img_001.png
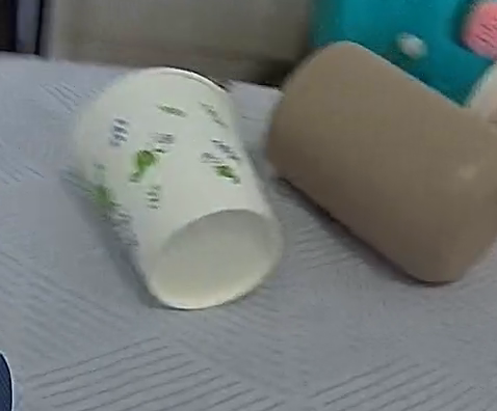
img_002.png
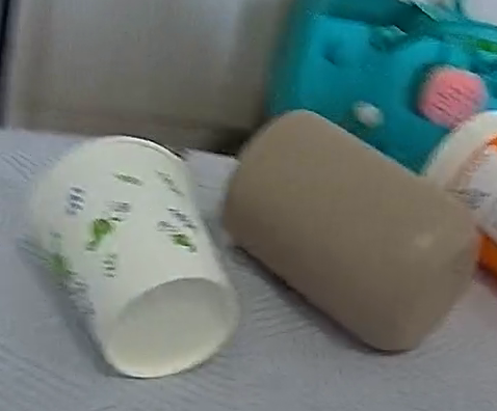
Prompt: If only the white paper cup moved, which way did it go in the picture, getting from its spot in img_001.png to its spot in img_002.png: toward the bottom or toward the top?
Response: toward the bottom

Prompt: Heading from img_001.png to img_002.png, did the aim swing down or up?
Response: up

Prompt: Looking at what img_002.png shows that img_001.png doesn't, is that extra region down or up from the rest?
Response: up

